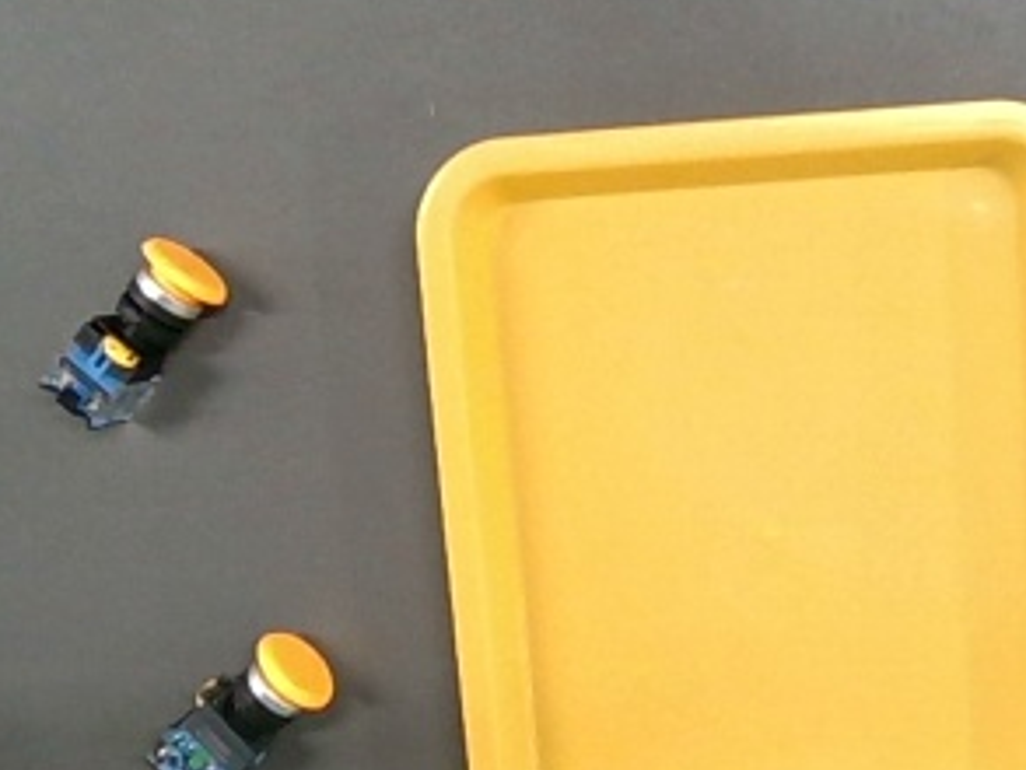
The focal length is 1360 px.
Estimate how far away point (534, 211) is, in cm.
56.4
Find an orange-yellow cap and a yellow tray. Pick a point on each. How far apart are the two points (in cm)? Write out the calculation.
Orange-yellow cap: pixel (292, 663), depth ≈ 58.1 cm
Yellow tray: pixel (765, 365), depth ≈ 56.7 cm
Offset in the image plane ≈ 23.8 cm
Depth offset = 58.1 - 56.7 = 1.4 cm
Total distance = √(offset in the image plane² + depth offset²) = √(23.8² + 1.4²) = 23.8 cm
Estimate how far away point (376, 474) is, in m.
0.586
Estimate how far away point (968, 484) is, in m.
0.569
